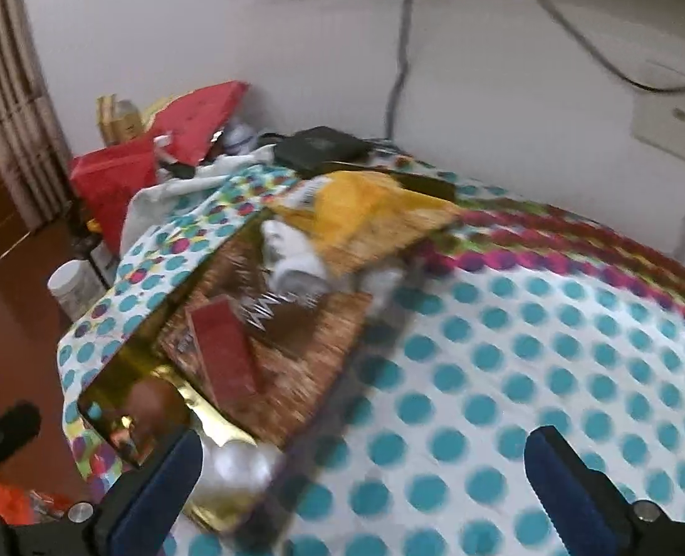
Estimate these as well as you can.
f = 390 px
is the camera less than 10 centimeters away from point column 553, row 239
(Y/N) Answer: N
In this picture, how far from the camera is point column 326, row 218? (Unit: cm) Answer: 28.6
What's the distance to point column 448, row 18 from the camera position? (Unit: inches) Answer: 14.0
